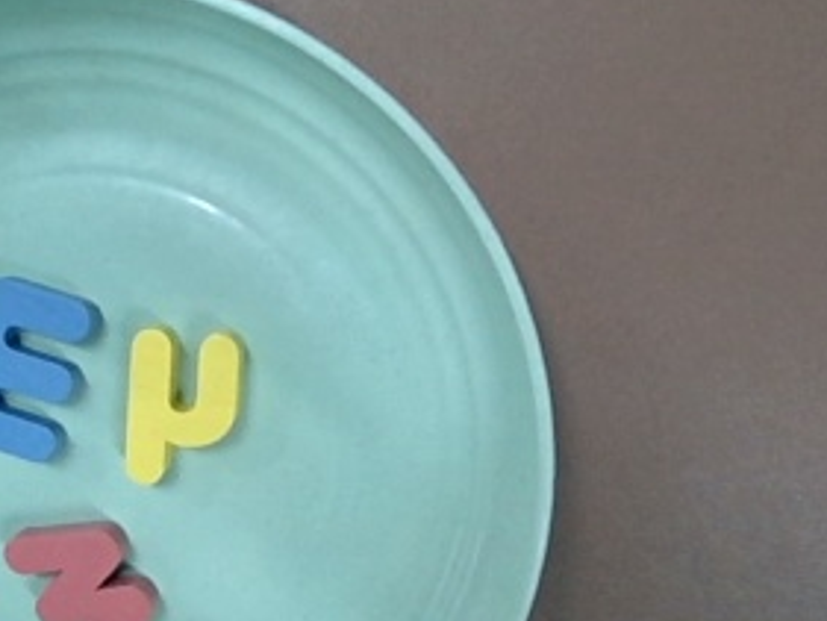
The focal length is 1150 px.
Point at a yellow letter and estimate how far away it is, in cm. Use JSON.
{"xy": [160, 428], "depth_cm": 24.7}
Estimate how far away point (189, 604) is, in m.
0.259
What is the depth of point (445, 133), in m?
0.249
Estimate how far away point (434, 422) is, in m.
0.250
